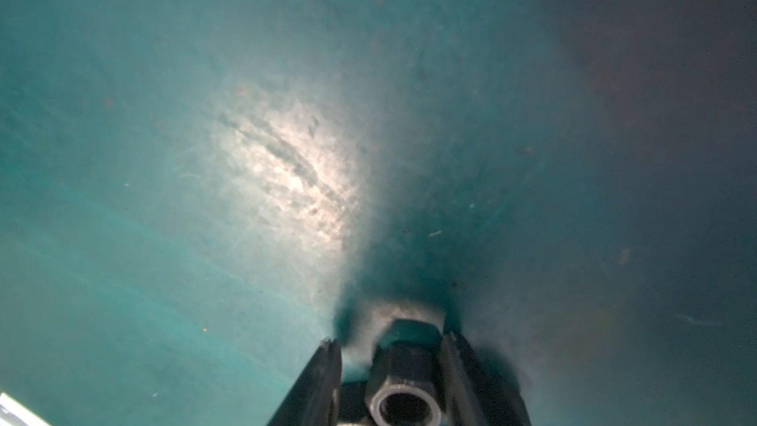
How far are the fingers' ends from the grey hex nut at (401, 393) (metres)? approx. 0.011 metres
